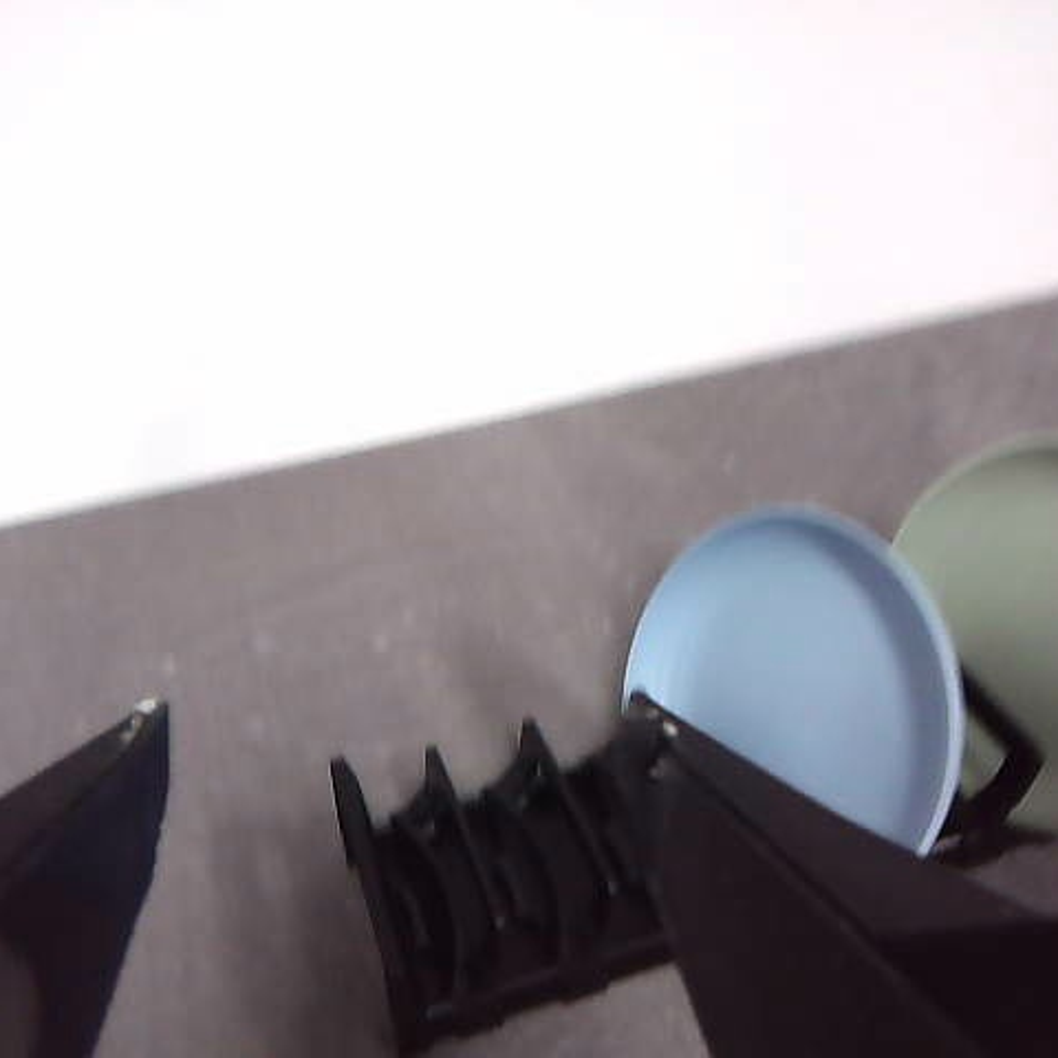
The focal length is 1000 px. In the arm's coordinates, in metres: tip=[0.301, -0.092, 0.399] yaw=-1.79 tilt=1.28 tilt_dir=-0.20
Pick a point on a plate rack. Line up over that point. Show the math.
Plate rack: at (492, 893)
Going straight down, the gripper lands: below the image
Offset right in the image ≈ 0.021 m
Offset up in the image ≈ 0.175 m
Image right, in the arm's axes = (cos(yaw), sin(yaw)) = (cos(-1.79), sin(-1.79)) = (-0.217, -0.976)
Image up, in the arm's axes = (-sin(yaw), cos(yaw)) = (0.976, -0.217)
Move = offset right × image right + offset up × image up = 0.021 × (-0.217, -0.976) + 0.175 × (0.976, -0.217) = (0.166, -0.058) m
Goal = tip + move = (0.301, -0.092) + (0.166, -0.058) = (0.467, -0.150) m
Distance to move = √(0.166² + (-0.058)²) = 0.176 m
Lined up before moving (within 0.02 m)? 0.176 ≥ 0.02, so no
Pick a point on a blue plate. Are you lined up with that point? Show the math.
Blue plate: at (796, 662)
Going straight down, the gripper lands: below the image
Offset right in the image ≈ 0.181 m
Offset up in the image ≈ 0.271 m
Image right, in the arm's axes = (cos(yaw), sin(yaw)) = (cos(-1.79), sin(-1.79)) = (-0.217, -0.976)
Image up, in the arm's axes = (-sin(yaw), cos(yaw)) = (0.976, -0.217)
Move = offset right × image right + offset up × image up = 0.181 × (-0.217, -0.976) + 0.271 × (0.976, -0.217) = (0.225, -0.235) m
Goal = tip + move = (0.301, -0.092) + (0.225, -0.235) = (0.526, -0.327) m
Distance to move = √(0.225² + (-0.235)²) = 0.325 m
Lined up (within 0.02 m)? 0.325 ≥ 0.02, so no
